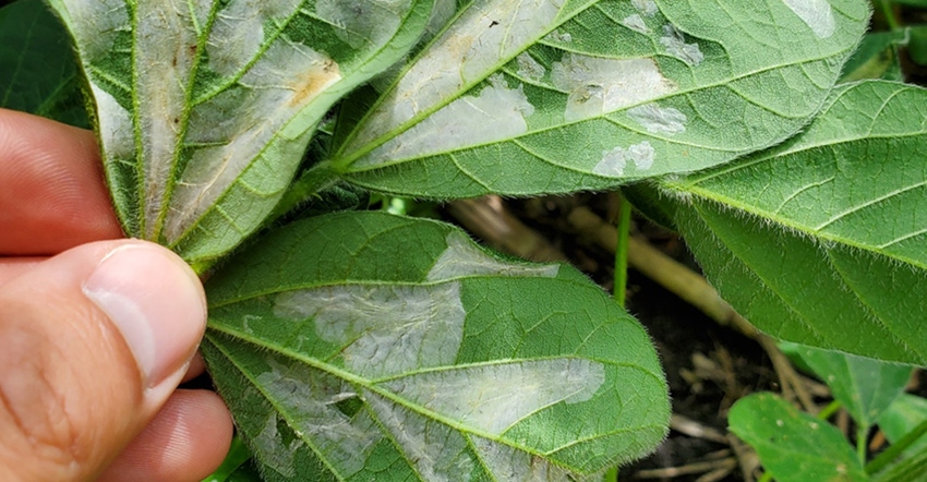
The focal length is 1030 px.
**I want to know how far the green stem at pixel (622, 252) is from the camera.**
I'd estimate 137 millimeters.

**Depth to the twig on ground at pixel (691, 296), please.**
I'd say 186 millimeters.

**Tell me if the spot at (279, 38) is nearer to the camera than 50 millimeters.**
no

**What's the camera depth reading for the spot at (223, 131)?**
111 millimeters.

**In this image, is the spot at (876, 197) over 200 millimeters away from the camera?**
no

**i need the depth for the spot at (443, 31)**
114 millimeters, roughly.

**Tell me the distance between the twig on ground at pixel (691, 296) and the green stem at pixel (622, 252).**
Somewhere around 53 millimeters.

